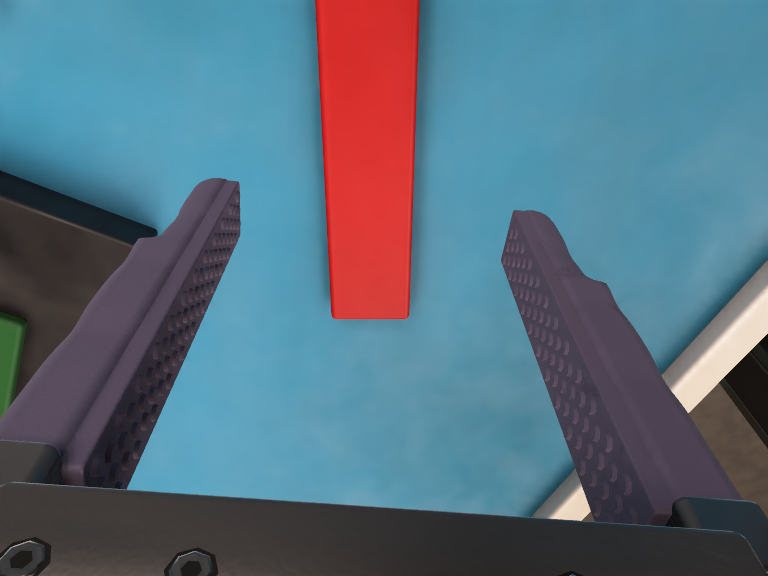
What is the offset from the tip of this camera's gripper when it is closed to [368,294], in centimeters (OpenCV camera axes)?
(-0.4, 2.1, 7.3)

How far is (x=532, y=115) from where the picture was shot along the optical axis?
21.2 centimetres

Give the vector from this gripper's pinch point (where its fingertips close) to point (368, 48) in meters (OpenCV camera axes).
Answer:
(-0.003, -0.059, 0.023)

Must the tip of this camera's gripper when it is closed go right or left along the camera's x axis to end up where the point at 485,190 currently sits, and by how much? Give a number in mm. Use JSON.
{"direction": "right", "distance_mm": 42}

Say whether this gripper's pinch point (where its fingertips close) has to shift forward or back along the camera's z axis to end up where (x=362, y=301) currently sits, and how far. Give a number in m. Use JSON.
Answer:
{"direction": "forward", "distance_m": 0.075}

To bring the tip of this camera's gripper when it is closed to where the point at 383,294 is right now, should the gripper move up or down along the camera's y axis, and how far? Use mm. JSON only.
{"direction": "down", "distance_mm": 21}

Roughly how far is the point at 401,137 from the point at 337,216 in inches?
1.51

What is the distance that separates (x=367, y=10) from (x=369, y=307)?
11.2 centimetres

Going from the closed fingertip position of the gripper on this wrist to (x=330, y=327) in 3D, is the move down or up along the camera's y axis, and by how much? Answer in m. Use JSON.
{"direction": "down", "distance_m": 0.036}

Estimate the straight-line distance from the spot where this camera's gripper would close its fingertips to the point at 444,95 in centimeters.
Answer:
6.9

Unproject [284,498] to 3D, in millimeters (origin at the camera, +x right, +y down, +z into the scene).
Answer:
(-55, 116, 322)

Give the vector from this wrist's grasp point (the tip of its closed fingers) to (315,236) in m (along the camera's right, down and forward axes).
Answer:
(-0.025, -0.002, 0.070)

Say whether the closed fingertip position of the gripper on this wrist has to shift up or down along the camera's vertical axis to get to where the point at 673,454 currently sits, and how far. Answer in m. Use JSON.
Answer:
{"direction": "down", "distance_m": 0.044}

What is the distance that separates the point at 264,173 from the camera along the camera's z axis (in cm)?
22.3

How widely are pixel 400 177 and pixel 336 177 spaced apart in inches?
0.92

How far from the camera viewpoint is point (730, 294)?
25.4 cm

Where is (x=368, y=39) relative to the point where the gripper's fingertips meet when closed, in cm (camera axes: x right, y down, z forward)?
(-0.3, -6.1, 2.2)

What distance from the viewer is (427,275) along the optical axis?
248 millimetres

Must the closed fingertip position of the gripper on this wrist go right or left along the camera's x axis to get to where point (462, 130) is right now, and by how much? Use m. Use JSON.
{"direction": "right", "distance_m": 0.031}

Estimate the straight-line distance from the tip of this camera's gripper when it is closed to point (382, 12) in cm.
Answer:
7.0
